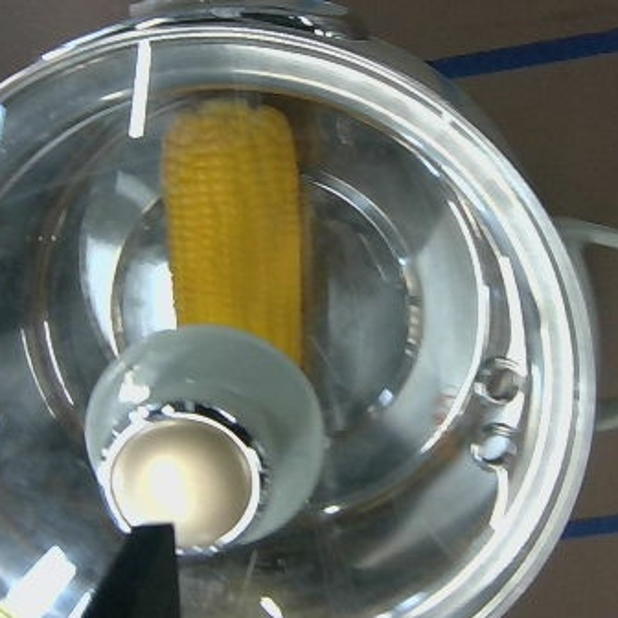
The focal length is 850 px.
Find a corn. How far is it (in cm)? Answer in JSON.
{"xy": [228, 155], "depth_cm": 29.0}
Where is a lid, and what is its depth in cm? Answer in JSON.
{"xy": [274, 183], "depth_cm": 29.4}
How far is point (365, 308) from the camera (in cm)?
34.5
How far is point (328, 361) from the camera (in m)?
0.347
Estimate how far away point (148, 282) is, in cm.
33.3
